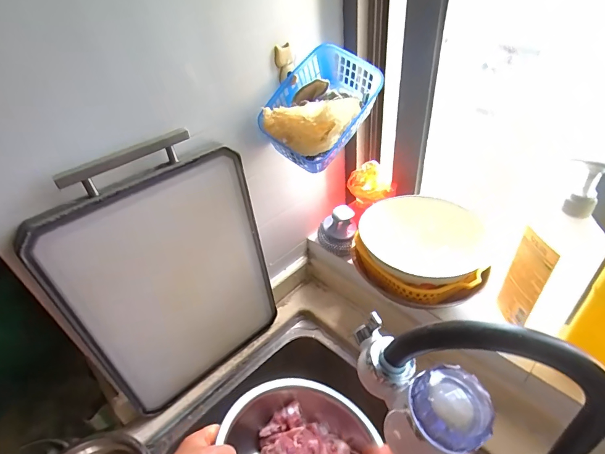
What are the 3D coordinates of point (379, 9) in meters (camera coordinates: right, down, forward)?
(0.124, -0.351, 0.580)

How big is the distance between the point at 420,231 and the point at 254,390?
0.369 meters

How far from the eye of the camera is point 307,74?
0.555m

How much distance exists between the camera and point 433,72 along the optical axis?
0.552 metres

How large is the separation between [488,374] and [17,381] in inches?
27.97

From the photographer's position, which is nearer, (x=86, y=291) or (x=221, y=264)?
(x=86, y=291)

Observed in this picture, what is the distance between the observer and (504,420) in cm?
54.5

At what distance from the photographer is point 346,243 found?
2.219 feet

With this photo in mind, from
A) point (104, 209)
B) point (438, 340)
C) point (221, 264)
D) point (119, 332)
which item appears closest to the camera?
point (438, 340)

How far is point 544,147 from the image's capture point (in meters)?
0.801

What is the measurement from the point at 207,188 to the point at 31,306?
0.293m

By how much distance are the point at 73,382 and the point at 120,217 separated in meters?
0.369

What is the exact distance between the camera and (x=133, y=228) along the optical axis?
0.437 metres

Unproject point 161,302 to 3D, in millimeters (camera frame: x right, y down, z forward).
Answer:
(-196, 104, 502)

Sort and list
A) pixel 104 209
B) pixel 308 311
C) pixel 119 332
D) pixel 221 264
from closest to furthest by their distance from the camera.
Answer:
1. pixel 104 209
2. pixel 119 332
3. pixel 221 264
4. pixel 308 311

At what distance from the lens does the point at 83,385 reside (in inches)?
24.07

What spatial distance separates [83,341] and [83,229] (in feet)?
0.536

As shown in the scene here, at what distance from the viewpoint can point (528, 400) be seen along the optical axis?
51.1 centimetres

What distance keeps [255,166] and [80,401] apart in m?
0.494

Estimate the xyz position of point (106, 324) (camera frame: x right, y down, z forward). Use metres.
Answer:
(-0.249, 0.124, 0.460)

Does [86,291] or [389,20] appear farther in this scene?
[389,20]

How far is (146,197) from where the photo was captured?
428 mm
